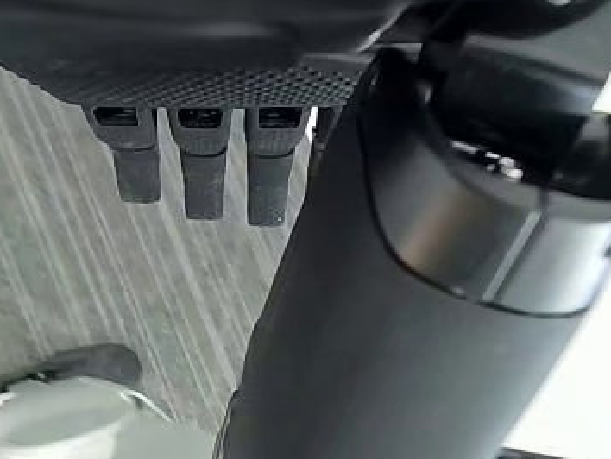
Give me the range from the camera to point (40,199).
Options: 1.11 m | 2.24 m | 4.52 m | 0.55 m
0.55 m
In this photo, does point (83,195) lie less than 1 m from the point the shot was taken from?
Options: No | Yes
Yes
Point (461,347) and point (138,323): which one is nearer to the camera?
Options: point (138,323) | point (461,347)
point (461,347)
